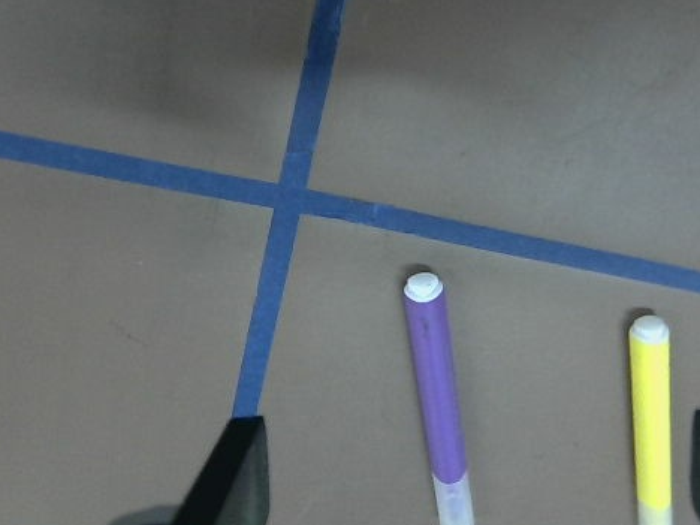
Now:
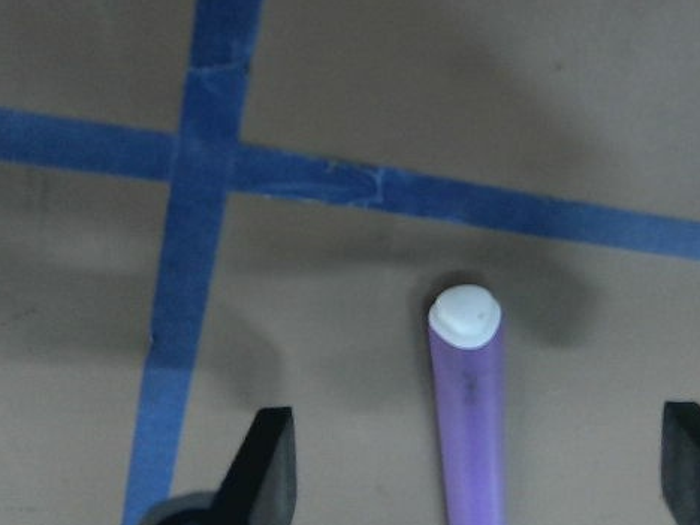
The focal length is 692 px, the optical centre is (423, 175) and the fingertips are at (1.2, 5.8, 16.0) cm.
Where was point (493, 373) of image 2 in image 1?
[439, 320]
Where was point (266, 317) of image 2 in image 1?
[317, 284]
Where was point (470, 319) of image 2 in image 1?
[423, 287]
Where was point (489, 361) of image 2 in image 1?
[437, 313]
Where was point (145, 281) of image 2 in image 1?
[257, 261]
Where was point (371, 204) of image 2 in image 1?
[371, 223]
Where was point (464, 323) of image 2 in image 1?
[420, 289]
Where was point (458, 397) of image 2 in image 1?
[420, 332]
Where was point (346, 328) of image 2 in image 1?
[363, 293]
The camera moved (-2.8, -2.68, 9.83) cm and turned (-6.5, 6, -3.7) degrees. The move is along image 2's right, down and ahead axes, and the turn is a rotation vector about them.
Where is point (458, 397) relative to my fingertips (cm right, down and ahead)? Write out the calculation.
In image 1: (420, 332)
Lens distortion: small
Corrected for the turn = (420, 332) rotated by (6.5, -6, 3.7) degrees = (340, 249)
Parallax in y = 249 - 397 = -148 px
Pixels from centre = 249 - 175 = 74 px
Depth = (focal length * move down - pixels from centre * move ahead) / parallax = (692 * (-2.68) - 74 * 9.83) / (-148) = (-1854.56 - 727.42) / (-148) = -2581.98 / (-148) = 17.4 cm
Right of the camera = (x - centre x) * depth / focal length = (458 - 423) * 17.4 / 692 = 0.9 cm
Down from the camera = (y - centre y) * depth / focal length = (397 - 175) * 17.4 / 692 = 5.6 cm
From the fingertips = (right, down, depth) - fingertips = (0.9, 5.6, 17.4) - (1.2, 5.8, 16.0) = (-0.3, -0.2, 1.4) cm
Between the fingers? maybe
